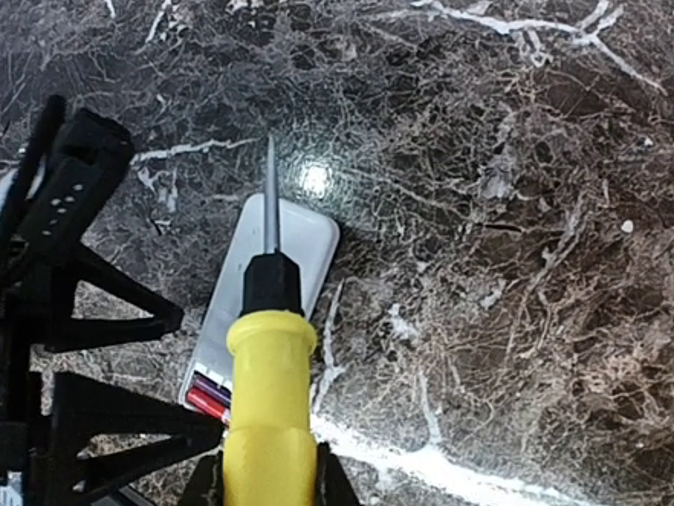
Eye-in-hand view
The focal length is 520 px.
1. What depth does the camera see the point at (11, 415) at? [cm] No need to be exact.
17 centimetres
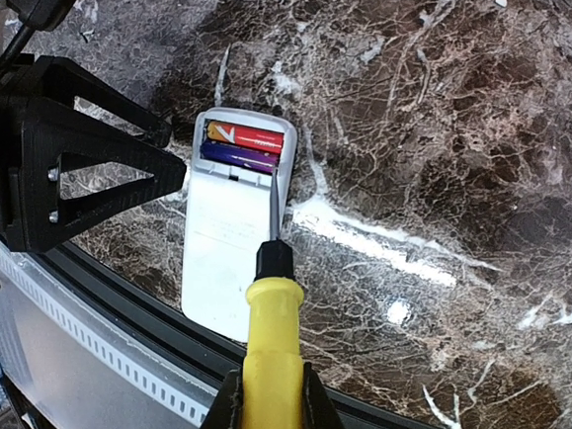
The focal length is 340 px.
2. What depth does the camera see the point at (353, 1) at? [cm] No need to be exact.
14 centimetres
